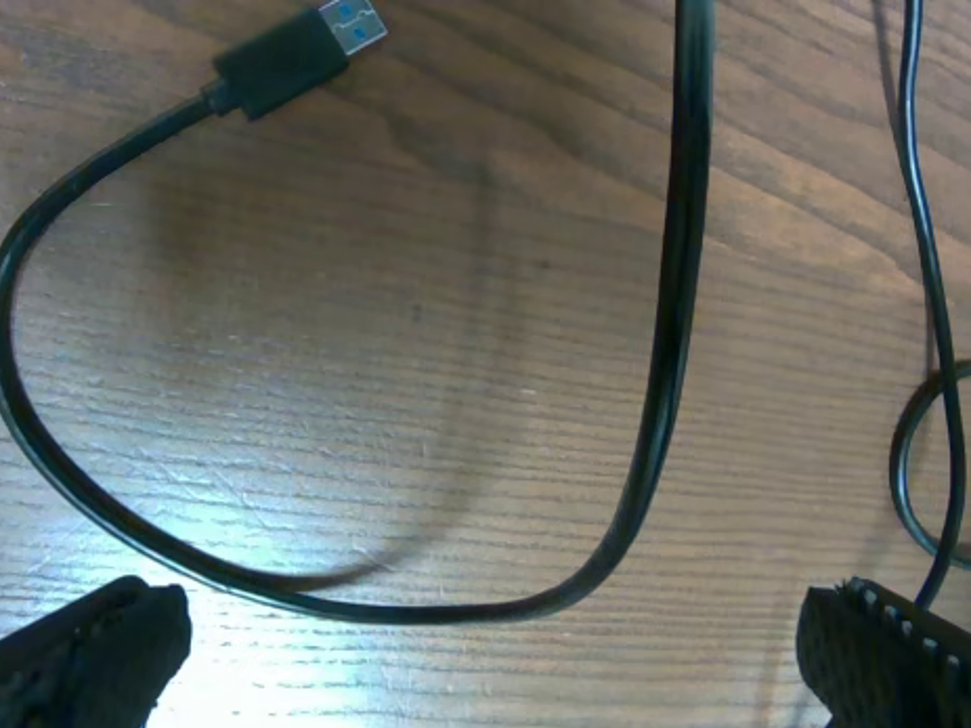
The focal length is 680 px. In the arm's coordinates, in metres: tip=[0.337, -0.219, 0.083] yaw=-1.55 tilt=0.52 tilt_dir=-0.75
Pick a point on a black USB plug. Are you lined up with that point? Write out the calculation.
Black USB plug: at (271, 70)
Where the gripper would land: (366, 475)
Gap right in the image ≈ -0.023 m
Gap up in the image ≈ 0.098 m
Image right, in the arm's axes = (cos(yaw), sin(yaw)) = (cos(-1.55), sin(-1.55)) = (0.021, -1.000)
Image up, in the arm's axes = (-sin(yaw), cos(yaw)) = (1.000, 0.021)
Move = gap right * image right + gap up * image up = -0.023 * (0.021, -1.000) + 0.098 * (1.000, 0.021) = (0.098, 0.025) m
Target = tip + move = (0.337, -0.219) + (0.098, 0.025) = (0.435, -0.194) m
Distance to move = sqrt(0.098^2 + 0.025^2) = 0.101 m
Lined up (within 0.02 m)? 0.101 >= 0.02, so no
